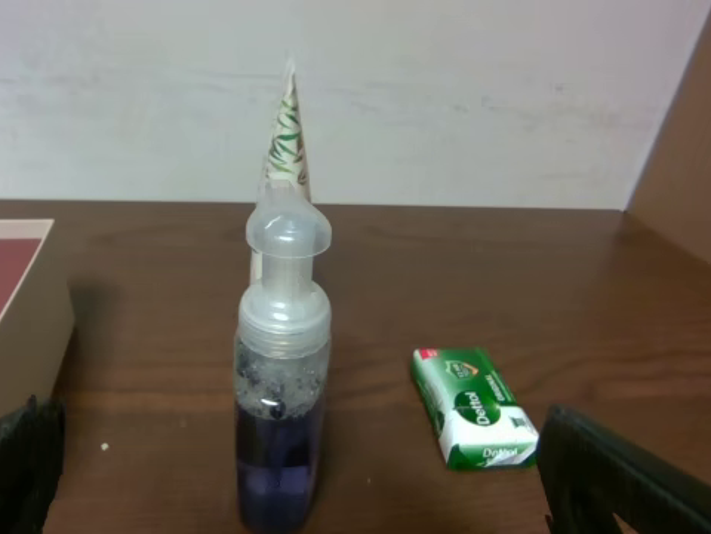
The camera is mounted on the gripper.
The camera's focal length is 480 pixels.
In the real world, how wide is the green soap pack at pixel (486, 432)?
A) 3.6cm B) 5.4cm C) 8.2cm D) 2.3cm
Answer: B
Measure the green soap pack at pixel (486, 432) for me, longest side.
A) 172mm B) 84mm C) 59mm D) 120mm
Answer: B
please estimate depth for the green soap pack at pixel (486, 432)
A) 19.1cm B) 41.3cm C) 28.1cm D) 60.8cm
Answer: C
